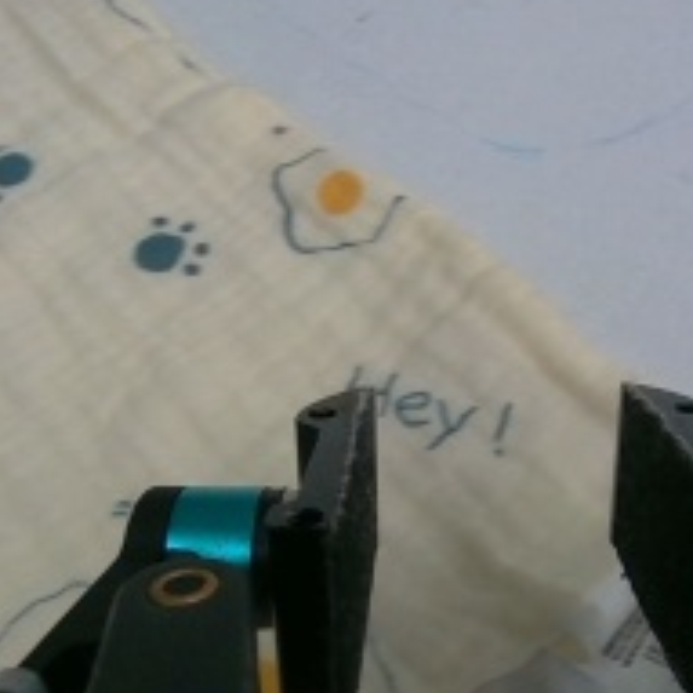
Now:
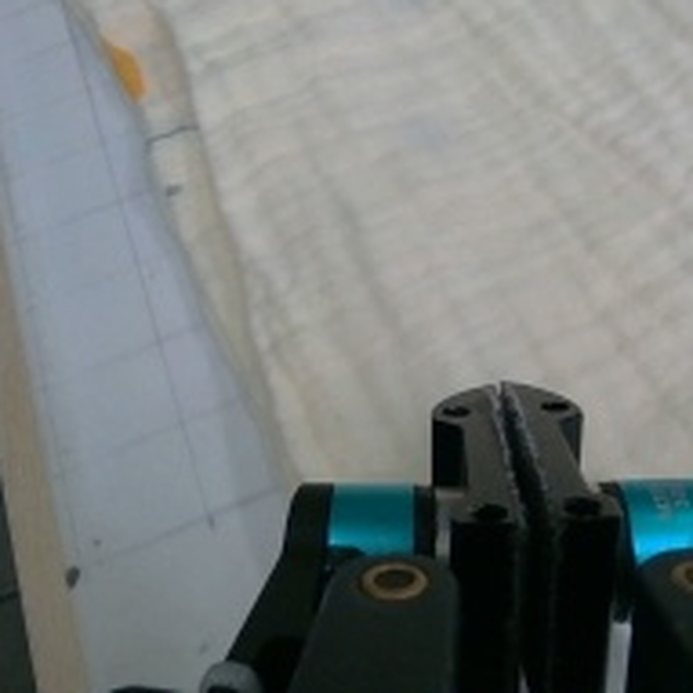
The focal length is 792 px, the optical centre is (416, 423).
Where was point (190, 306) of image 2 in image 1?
out of view
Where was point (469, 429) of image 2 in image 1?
on the gripper
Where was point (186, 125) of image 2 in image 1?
out of view
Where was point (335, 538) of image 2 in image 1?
on the gripper
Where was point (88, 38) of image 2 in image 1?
out of view
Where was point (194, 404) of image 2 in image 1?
out of view
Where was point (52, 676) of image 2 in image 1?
out of view
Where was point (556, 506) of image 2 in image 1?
on the gripper
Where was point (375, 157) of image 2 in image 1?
out of view
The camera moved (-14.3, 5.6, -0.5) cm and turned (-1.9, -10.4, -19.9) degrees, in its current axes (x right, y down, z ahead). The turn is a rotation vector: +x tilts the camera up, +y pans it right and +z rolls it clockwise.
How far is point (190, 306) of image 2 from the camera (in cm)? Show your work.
Same point in image 1: out of view, so can't triangulate
Estimated depth ≈ 15.6 cm
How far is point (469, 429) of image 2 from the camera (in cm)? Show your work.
Same point in image 1: it moves with the camera, so can't triangulate
Estimated depth ≈ 9.7 cm
